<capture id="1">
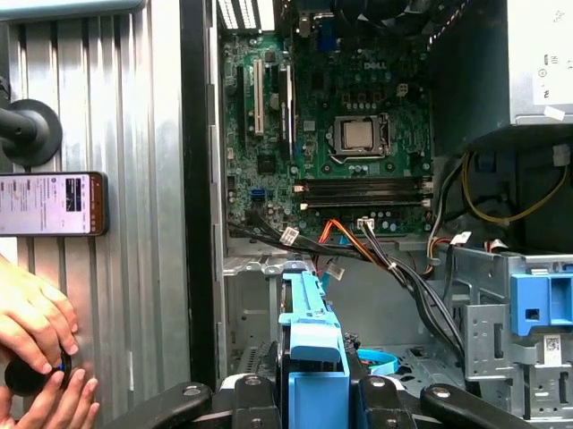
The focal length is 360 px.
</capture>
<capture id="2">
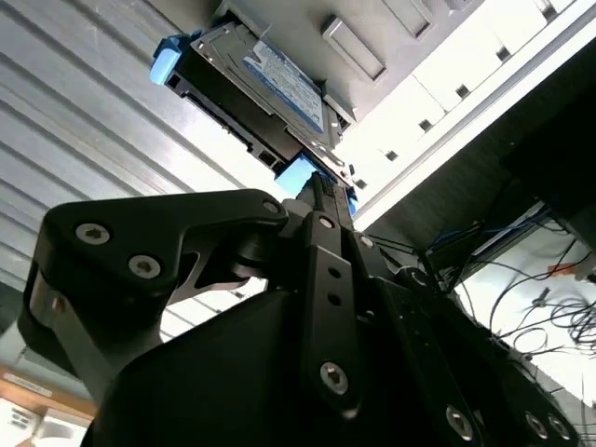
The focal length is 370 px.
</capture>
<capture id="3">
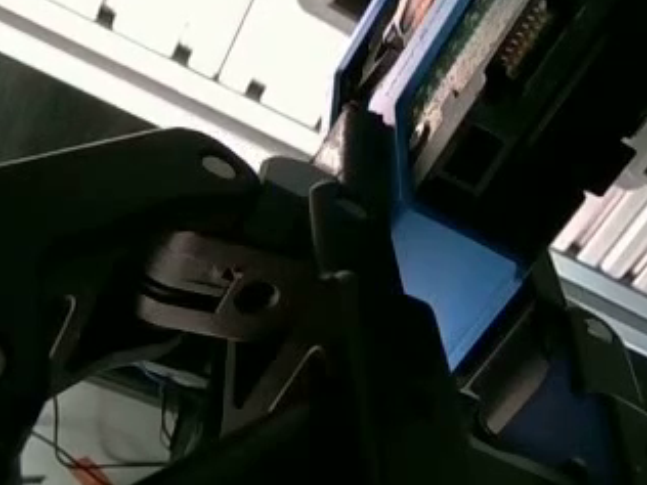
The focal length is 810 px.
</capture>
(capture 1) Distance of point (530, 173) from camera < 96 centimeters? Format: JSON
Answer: {"answer": true}
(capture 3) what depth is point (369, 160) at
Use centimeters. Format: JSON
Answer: {"answer_cm": 13.5}
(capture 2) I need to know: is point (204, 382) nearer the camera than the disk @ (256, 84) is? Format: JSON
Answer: {"answer": true}
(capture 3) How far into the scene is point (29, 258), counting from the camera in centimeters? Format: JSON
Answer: {"answer_cm": 8.4}
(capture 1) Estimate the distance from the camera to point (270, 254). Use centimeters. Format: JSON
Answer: {"answer_cm": 40.0}
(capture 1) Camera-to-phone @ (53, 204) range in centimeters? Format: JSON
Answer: {"answer_cm": 42.9}
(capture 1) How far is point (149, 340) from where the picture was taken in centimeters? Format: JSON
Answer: {"answer_cm": 44.2}
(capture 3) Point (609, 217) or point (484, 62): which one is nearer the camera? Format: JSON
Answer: {"answer": "point (484, 62)"}
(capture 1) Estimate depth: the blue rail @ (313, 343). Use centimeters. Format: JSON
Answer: {"answer_cm": 12.1}
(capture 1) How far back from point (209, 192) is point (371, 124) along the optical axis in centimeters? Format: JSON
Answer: {"answer_cm": 15.0}
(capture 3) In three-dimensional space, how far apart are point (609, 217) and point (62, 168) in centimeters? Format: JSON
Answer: {"answer_cm": 39.4}
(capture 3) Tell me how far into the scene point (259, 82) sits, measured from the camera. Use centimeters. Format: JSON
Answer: {"answer_cm": 41.7}
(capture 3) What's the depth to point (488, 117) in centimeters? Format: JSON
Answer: {"answer_cm": 11.9}
